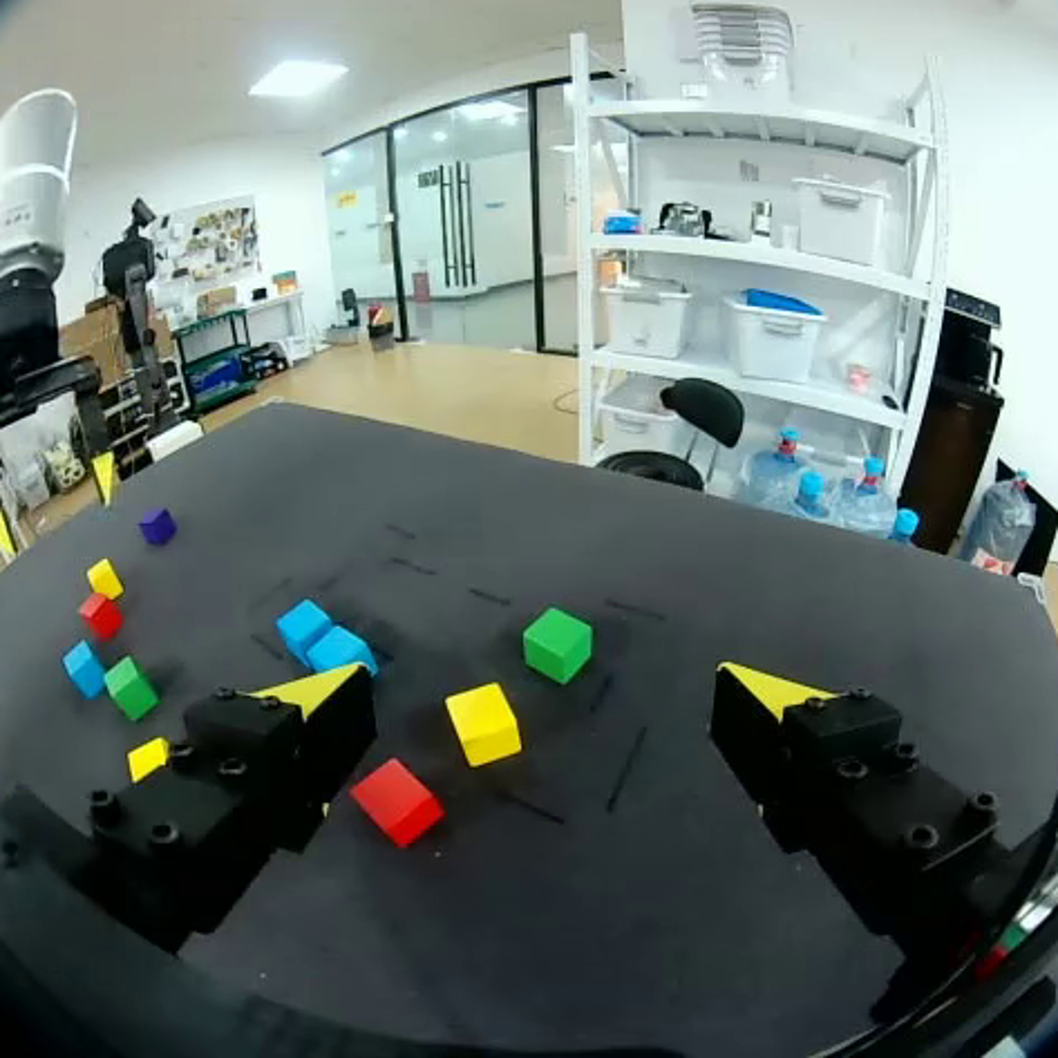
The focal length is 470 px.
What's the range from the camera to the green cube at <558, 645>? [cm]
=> 26
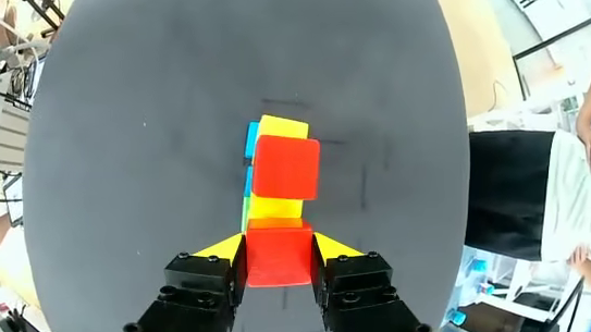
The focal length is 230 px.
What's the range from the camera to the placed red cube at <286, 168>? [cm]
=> 11
